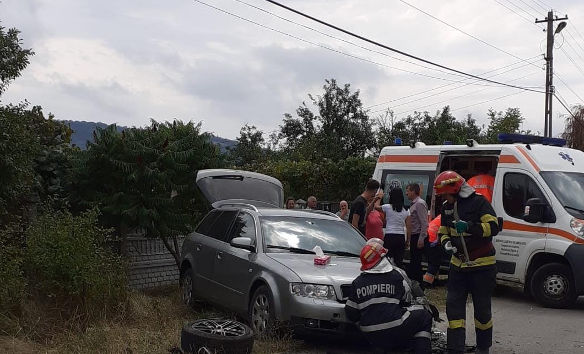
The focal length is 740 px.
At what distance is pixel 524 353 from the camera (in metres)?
7.76

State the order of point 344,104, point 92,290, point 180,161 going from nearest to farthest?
point 92,290 → point 180,161 → point 344,104

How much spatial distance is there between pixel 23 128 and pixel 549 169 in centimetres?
792

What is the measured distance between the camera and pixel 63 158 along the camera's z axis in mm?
13204

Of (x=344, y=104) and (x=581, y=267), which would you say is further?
(x=344, y=104)

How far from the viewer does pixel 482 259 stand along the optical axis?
7429mm

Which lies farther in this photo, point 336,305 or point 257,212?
point 257,212

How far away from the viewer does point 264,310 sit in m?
8.14

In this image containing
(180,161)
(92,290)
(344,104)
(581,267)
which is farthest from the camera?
(344,104)

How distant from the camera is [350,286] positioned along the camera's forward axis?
7540 mm

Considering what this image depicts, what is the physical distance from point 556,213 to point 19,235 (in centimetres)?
766

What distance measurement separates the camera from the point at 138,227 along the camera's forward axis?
13199 mm

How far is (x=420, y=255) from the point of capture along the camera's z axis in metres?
12.5

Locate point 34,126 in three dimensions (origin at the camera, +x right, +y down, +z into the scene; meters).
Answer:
(-3.93, -0.78, 11.58)

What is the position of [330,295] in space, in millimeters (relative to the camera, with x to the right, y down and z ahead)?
(401, 1221, 7631)

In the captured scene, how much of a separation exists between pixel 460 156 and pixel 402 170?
1.41 metres

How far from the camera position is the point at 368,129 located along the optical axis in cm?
4260

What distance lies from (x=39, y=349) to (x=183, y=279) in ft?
11.3

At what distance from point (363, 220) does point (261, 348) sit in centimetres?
480

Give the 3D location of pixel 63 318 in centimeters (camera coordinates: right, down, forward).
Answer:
(-254, 157, 836)

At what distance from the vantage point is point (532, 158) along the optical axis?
38.8ft

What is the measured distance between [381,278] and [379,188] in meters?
6.05
